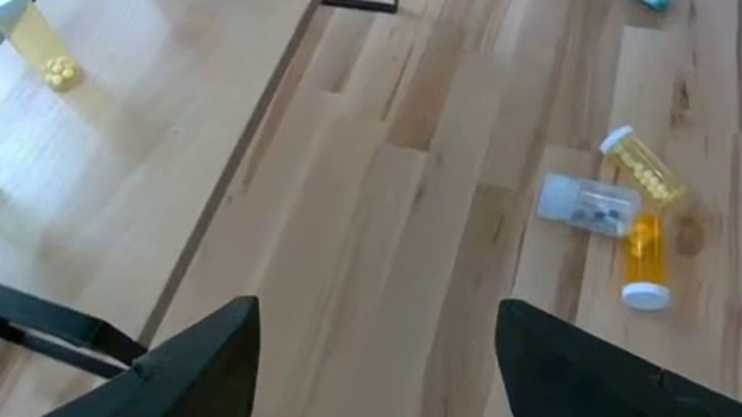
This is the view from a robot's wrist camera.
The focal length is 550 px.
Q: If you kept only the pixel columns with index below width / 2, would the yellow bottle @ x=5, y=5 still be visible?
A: yes
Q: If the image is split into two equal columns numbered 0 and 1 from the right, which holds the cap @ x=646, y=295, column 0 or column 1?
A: column 0
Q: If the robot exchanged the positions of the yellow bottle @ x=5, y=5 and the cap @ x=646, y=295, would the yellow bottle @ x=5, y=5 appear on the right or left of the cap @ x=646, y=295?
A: right
